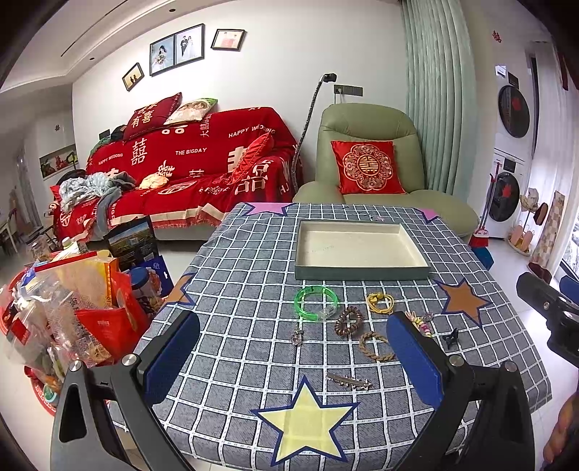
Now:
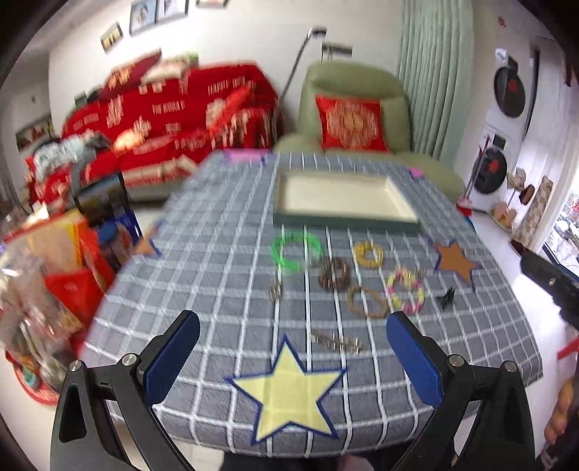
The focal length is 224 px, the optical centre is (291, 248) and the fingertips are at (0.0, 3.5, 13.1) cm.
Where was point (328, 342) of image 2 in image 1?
[342, 381]
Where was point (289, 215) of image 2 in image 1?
[309, 268]
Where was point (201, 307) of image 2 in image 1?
[230, 349]
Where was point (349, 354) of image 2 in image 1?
[360, 391]
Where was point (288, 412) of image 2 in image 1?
[304, 438]
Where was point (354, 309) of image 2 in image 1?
[365, 352]
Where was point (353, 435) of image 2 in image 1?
[359, 459]
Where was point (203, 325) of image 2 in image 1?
[233, 366]
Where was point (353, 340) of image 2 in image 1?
[363, 380]
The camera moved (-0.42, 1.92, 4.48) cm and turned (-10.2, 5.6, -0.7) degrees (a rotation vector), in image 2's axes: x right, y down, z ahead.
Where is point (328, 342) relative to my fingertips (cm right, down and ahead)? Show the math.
Same point in image 1: (342, 381)
Lens distortion: too large to triangulate
Estimated depth ≈ 24.4 cm
Right of the camera ≈ 4.3 cm
Down from the camera ≈ 11.1 cm
Offset = (right, down, depth) - fingertips = (4.3, 11.1, 24.4) - (0.0, 3.5, 13.1) = (4.3, 7.6, 11.3) cm
If I closed now, would that point be between the fingertips? no
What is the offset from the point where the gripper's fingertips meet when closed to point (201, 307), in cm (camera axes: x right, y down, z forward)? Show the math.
Same point in image 1: (230, 349)
Lens distortion: too large to triangulate
Estimated depth ≈ 27.0 cm
Right of the camera ≈ -12.0 cm
Down from the camera ≈ 7.8 cm
Offset = (right, down, depth) - fingertips = (-12.0, 7.8, 27.0) - (0.0, 3.5, 13.1) = (-12.0, 4.3, 13.9) cm
If I closed now, would that point be between the fingertips? no
